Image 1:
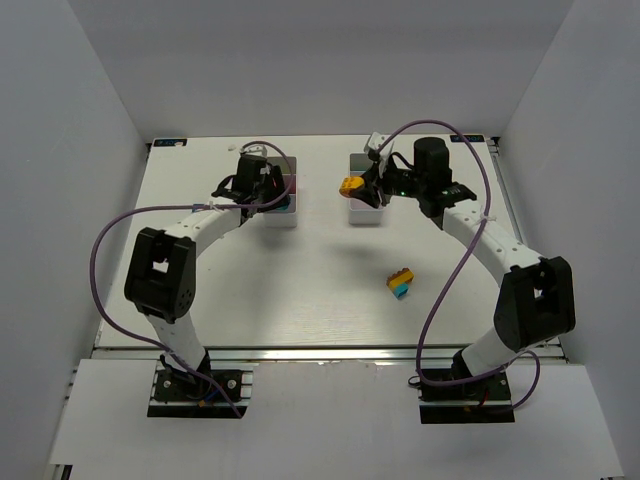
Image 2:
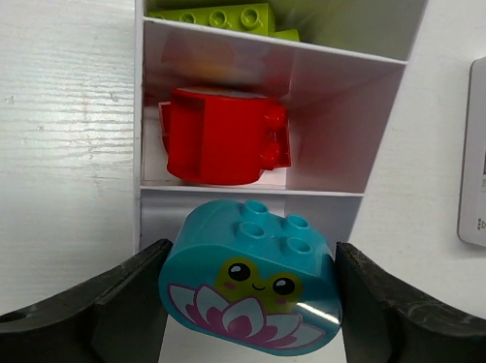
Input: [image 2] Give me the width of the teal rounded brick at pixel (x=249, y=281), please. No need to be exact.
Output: 5 centimetres.
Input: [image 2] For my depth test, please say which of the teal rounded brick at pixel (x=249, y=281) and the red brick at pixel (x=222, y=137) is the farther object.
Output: The red brick.
